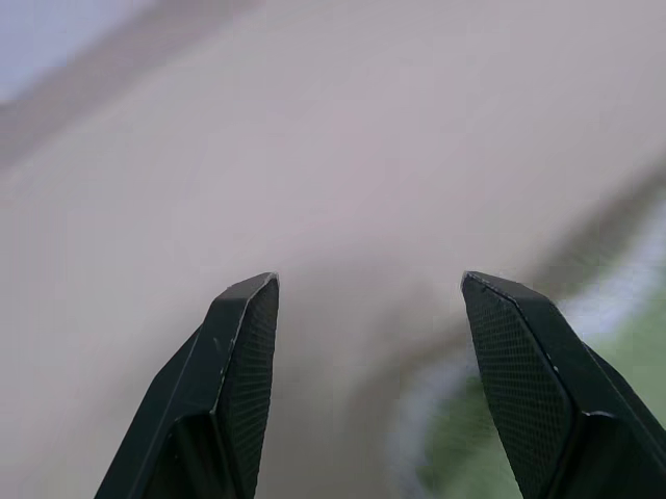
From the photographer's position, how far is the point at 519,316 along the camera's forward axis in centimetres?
7.3

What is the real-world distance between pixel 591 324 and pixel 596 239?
0.03 metres

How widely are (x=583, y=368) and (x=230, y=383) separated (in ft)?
0.18

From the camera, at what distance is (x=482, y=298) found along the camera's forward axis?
93 millimetres

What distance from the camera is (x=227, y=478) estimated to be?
63 mm

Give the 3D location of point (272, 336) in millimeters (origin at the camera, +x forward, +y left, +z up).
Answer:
(91, 13, -19)

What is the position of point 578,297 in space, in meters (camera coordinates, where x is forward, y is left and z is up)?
(0.119, -0.071, -0.014)

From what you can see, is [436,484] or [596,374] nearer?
[596,374]

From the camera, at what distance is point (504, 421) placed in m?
0.08

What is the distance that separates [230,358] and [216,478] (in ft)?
0.06

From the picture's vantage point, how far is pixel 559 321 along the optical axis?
0.07m

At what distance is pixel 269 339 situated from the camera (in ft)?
0.29

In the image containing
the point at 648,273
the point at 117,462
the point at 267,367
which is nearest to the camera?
the point at 117,462

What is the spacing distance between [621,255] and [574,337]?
71mm

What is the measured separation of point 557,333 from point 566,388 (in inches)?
0.42

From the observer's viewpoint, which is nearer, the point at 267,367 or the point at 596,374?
the point at 596,374

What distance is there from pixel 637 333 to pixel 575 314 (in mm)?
15

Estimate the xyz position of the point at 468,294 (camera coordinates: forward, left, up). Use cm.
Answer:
(10.2, -3.4, -1.1)

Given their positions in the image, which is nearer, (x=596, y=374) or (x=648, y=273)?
(x=596, y=374)

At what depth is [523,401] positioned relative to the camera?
0.07m

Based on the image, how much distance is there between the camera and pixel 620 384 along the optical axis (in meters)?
0.06

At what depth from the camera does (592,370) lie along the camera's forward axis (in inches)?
2.48

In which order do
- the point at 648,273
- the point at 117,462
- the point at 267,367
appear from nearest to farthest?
the point at 117,462
the point at 267,367
the point at 648,273
